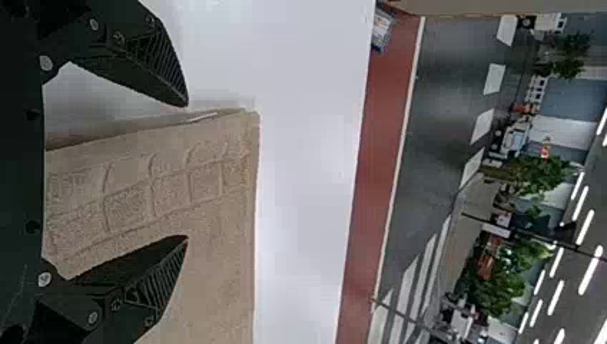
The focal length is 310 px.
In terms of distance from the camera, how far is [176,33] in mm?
224

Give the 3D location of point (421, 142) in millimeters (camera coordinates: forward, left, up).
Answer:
(3504, -1334, 318)

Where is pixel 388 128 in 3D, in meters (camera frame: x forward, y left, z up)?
(2.701, -0.740, 0.370)

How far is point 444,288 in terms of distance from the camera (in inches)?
301.57

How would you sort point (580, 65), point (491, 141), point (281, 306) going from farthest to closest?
point (580, 65) → point (491, 141) → point (281, 306)

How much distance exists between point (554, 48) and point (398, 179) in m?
12.781

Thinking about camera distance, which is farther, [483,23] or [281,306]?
[483,23]

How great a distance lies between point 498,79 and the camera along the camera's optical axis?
637.1 centimetres

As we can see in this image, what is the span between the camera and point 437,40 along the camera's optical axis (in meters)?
3.060

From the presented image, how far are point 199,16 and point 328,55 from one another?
0.163 metres

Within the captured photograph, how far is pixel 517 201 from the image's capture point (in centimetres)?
1046.6

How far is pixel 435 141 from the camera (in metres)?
3.928

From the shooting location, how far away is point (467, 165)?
6.084m

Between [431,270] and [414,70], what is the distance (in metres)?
4.380

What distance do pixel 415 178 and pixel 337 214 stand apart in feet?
11.282

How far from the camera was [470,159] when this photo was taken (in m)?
6.176

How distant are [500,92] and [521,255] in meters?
7.352

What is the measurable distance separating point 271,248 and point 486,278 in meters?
11.489

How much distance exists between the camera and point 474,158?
21.519 feet

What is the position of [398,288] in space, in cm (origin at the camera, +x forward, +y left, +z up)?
(436.6, -134.3, -166.9)

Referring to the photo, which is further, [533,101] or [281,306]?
[533,101]

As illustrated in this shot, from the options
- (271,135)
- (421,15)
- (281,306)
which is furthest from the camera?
(421,15)

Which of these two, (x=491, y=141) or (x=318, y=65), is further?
(x=491, y=141)
